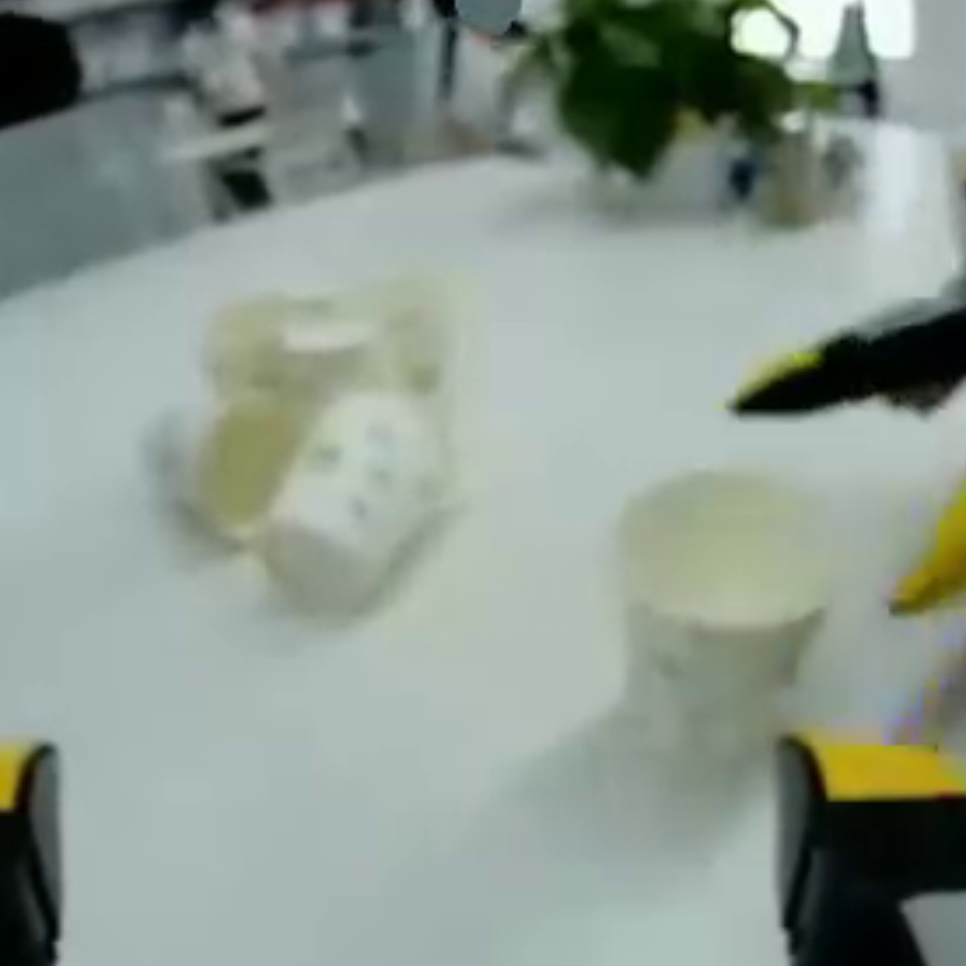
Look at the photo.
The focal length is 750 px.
Operator: Figure out the length of the paper cup at (x=365, y=488). In cm, please. Round it.
Robot: about 11 cm
Operator: From the plant at (x=645, y=68), how far is the paper cup at (x=365, y=488) in cm? Round it.
Robot: about 63 cm
Operator: Determine whether the paper cup at (x=365, y=488) is narrower than 3 cm. (Y/N)
Robot: N
Operator: Is it the plant at (x=645, y=68) or the paper cup at (x=365, y=488) that's closer to the camera?
Robot: the paper cup
